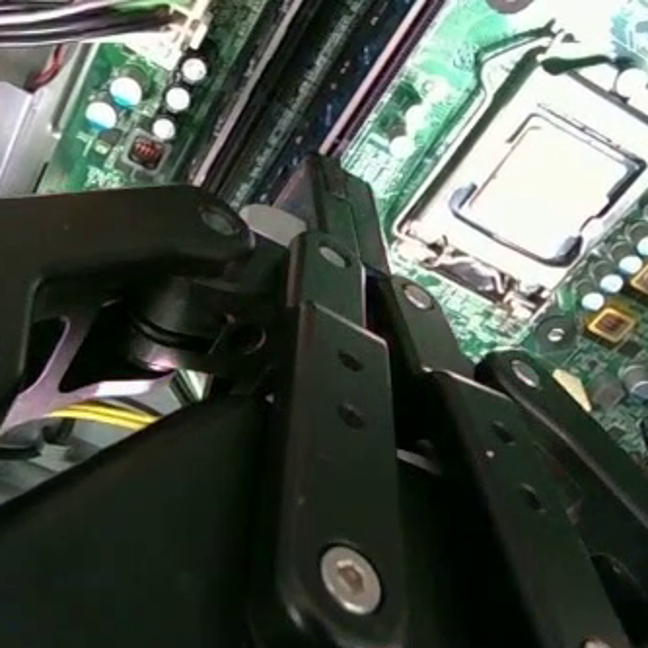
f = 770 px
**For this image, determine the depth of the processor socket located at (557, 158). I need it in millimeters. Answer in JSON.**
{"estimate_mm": 198}

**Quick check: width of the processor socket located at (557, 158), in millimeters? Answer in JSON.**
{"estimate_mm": 66}

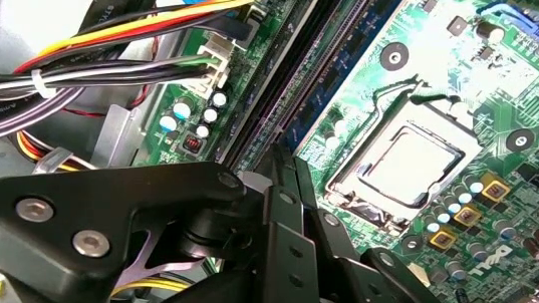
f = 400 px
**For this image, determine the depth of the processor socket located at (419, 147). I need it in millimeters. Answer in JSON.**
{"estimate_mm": 186}

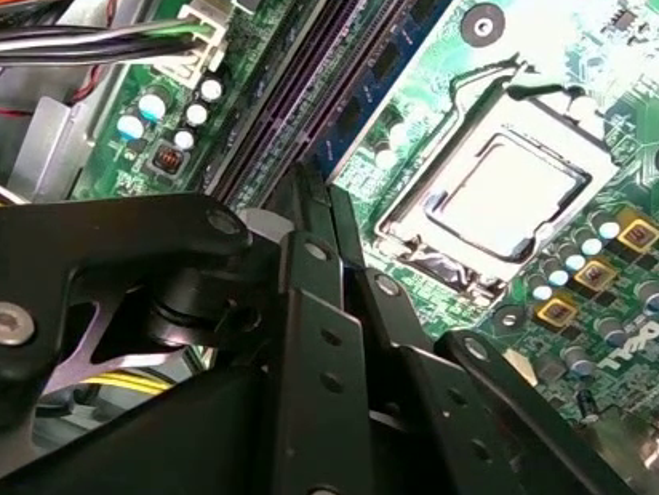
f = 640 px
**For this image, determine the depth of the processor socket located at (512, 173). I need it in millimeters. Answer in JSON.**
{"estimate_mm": 192}

